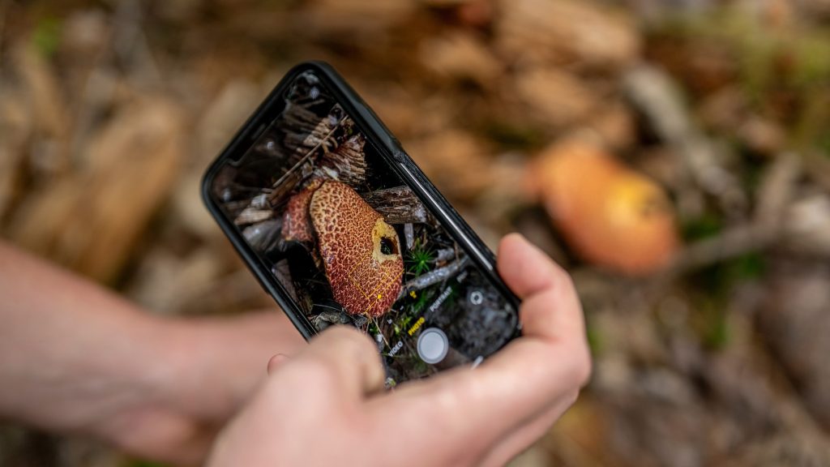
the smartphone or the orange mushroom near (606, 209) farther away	the orange mushroom
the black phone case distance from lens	35.8 cm
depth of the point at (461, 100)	64.0 cm
